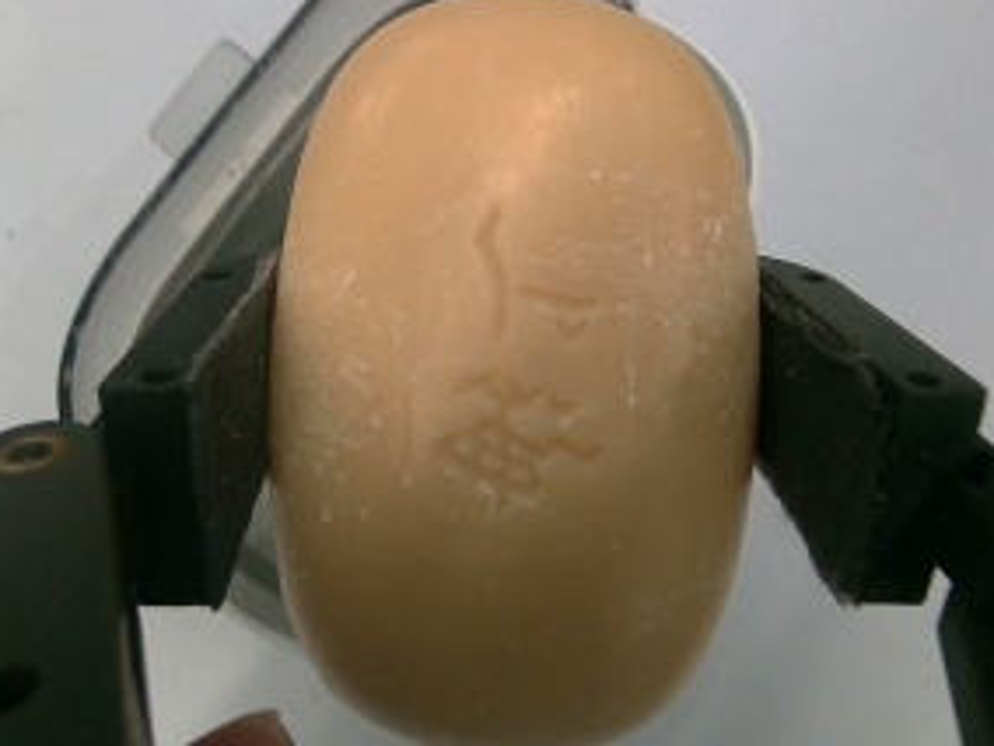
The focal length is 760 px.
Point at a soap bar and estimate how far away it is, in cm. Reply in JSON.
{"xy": [512, 418], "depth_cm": 8.1}
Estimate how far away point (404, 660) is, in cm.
8.6
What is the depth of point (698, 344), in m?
0.087
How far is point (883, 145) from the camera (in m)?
0.181
